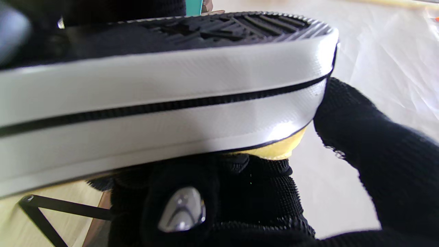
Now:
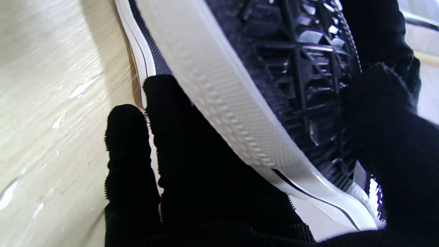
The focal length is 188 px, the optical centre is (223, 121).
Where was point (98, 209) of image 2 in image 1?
[11, 205]
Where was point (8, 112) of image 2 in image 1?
out of view
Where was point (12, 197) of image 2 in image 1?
out of view
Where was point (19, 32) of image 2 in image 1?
out of view
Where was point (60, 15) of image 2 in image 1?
out of view
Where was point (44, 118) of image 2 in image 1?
out of view
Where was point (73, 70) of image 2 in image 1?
out of view
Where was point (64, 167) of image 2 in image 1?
out of view
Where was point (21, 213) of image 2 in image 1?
out of view
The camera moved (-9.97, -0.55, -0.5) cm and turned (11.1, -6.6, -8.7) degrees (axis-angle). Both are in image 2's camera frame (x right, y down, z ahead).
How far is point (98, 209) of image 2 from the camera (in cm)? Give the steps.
Match in image 1: (11, 205)
Lens distortion: too large to triangulate
Depth by eye ≈ 26.4 cm
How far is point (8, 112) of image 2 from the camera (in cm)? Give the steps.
Match in image 1: out of view, so can't triangulate
Depth by eye ≈ 12.8 cm
